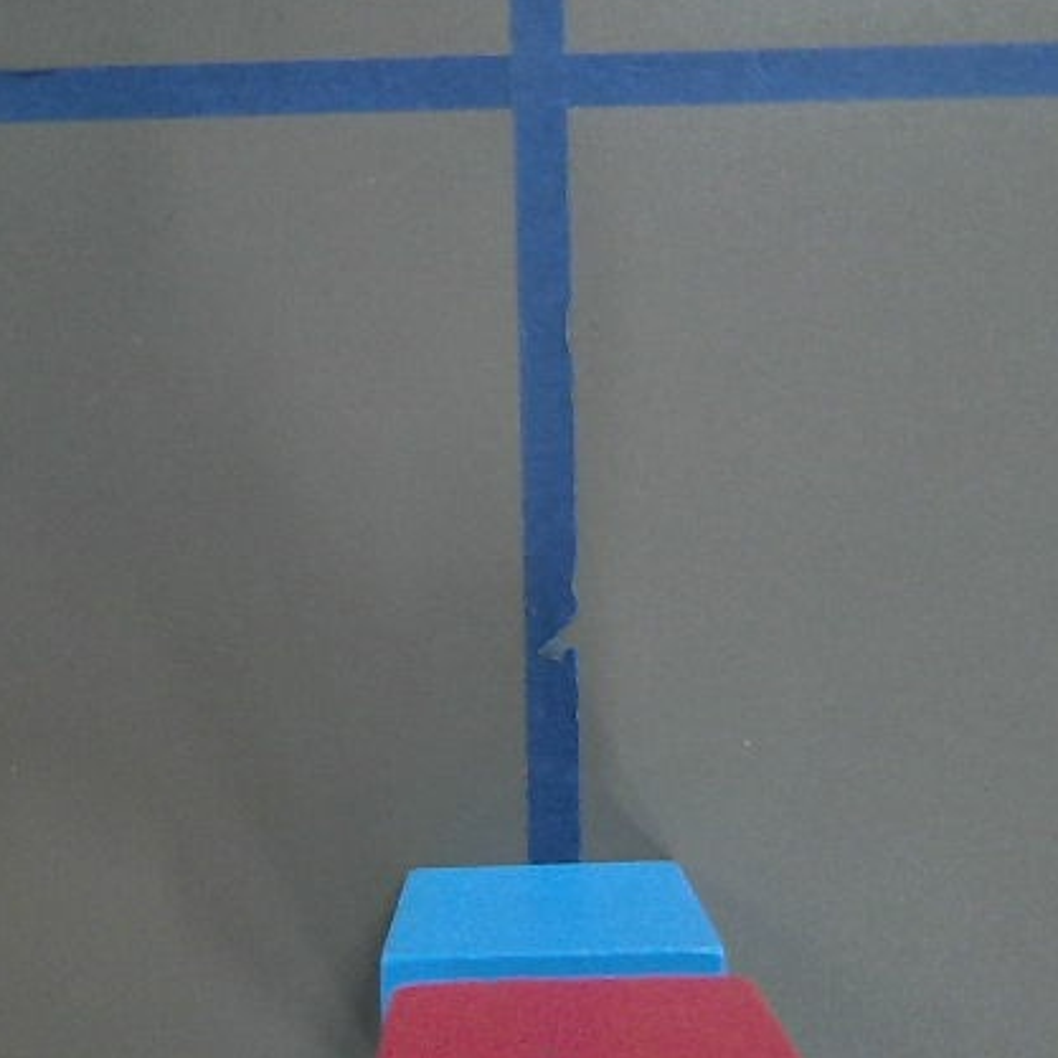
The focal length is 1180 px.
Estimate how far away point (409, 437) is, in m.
0.22
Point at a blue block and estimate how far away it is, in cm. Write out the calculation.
Location: (630, 917)
Edge pixels: (387, 940), (700, 907)
Span in the image = √((700 - 387)² + (940 - 907)²) = 315 px
Actual span ≈ 5.1 cm
Distance from the camera = focal length × actual span / span in the image = 1180 × 5.1 / 315 = 19.1 cm
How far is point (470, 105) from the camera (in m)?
0.22
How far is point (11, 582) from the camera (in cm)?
22.0
